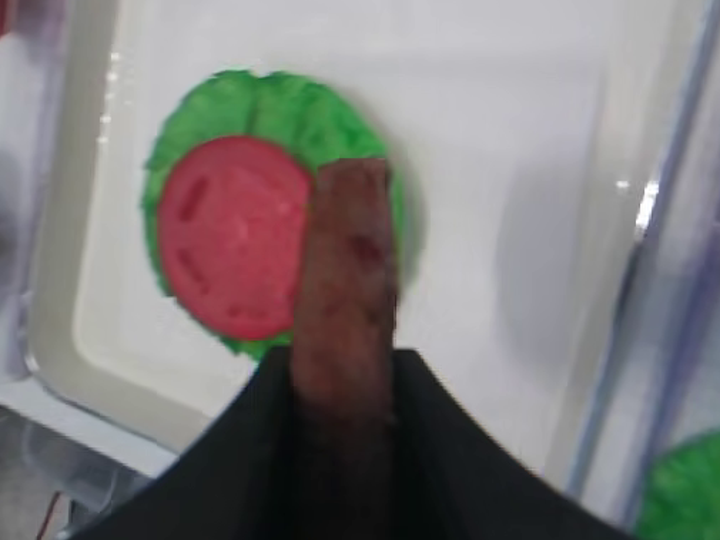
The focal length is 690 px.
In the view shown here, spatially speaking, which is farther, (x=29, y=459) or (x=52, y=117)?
(x=29, y=459)

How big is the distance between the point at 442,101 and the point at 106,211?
176 mm

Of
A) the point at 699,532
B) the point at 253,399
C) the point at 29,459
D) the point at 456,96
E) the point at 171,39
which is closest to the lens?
the point at 253,399

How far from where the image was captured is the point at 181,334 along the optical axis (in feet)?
1.11

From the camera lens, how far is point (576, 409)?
0.28m

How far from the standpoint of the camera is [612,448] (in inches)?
10.91

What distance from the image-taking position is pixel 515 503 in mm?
73

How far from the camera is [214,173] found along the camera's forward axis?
284 millimetres

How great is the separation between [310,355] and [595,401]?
0.675 ft

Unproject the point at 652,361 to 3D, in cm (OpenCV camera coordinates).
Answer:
(11.0, 3.4, 26.8)

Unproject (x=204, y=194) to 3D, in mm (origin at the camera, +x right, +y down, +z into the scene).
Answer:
(-65, -31, 287)

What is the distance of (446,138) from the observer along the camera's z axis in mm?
279

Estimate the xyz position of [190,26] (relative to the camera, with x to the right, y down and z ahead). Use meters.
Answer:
(-0.076, -0.110, 0.310)

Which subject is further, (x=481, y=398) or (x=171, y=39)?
(x=171, y=39)

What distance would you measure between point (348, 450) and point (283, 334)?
0.621 feet

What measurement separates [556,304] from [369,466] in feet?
0.63

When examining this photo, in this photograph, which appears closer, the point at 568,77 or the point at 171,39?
the point at 568,77

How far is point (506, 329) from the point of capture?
0.28m

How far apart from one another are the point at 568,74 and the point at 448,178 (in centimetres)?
5.9

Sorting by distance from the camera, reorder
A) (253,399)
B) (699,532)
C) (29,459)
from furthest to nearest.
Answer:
(29,459) > (699,532) > (253,399)

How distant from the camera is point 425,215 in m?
0.29

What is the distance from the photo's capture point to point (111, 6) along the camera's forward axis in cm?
32.1

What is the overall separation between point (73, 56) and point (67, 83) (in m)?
0.01
